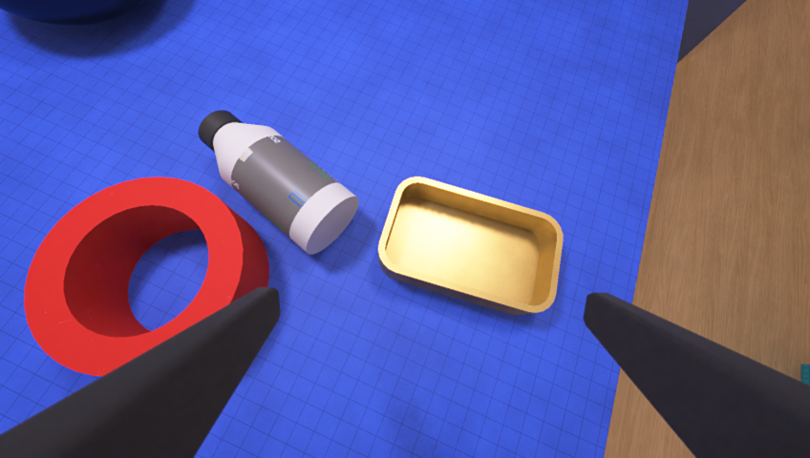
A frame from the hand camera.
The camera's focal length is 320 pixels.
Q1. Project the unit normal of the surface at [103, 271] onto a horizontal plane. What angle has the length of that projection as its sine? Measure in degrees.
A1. 90 deg

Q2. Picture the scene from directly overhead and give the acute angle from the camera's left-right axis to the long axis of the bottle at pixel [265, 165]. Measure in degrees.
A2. 40 deg

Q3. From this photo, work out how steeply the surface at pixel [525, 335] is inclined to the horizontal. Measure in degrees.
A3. 0 deg

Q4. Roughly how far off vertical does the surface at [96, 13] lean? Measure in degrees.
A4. 30 deg

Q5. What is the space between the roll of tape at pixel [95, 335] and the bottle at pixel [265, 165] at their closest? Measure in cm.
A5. 1 cm

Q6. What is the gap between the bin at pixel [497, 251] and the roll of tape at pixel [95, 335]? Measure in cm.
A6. 8 cm

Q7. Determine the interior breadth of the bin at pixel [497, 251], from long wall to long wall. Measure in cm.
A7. 6 cm

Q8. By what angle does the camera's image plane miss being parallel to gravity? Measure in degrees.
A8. 71 deg

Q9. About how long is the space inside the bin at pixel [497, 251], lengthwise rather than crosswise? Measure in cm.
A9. 11 cm

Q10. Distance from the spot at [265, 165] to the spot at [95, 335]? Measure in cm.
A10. 13 cm

